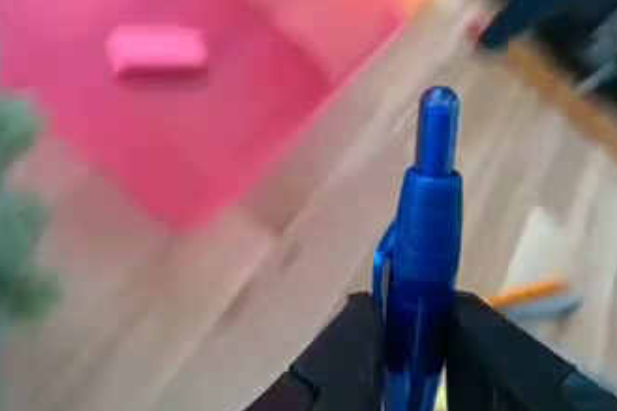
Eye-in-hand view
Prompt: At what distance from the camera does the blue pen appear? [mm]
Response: 94 millimeters

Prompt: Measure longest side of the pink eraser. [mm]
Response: 55 millimeters

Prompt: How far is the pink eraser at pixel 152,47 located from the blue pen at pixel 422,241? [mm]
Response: 282 millimeters

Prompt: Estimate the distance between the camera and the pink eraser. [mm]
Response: 329 millimeters

